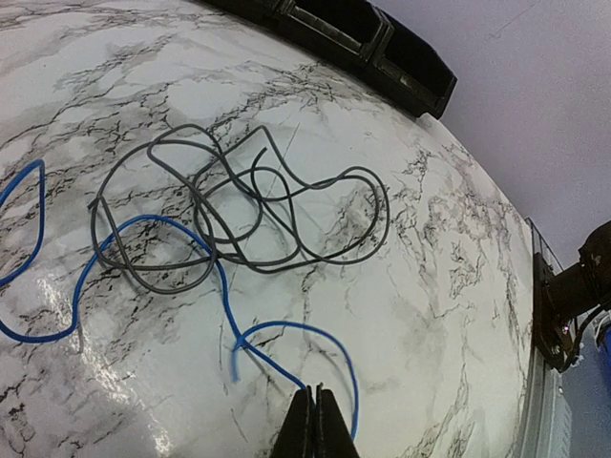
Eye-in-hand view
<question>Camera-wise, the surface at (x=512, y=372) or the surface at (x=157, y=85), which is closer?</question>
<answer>The surface at (x=157, y=85)</answer>
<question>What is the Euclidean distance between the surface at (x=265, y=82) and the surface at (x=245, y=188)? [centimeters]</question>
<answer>Approx. 12.8 centimetres</answer>
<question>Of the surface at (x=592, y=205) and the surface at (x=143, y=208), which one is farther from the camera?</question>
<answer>The surface at (x=592, y=205)</answer>
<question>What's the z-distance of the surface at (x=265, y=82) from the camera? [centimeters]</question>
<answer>Approx. 24.9 centimetres</answer>
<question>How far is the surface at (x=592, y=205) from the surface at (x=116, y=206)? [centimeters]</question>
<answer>Approx. 65.2 centimetres</answer>
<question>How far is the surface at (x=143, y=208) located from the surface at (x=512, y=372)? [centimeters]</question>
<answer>Approx. 28.4 centimetres</answer>
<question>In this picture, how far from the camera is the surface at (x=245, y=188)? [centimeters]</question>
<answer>Approx. 17.3 centimetres</answer>
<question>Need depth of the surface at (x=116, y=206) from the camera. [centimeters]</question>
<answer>Approx. 12.6 centimetres</answer>
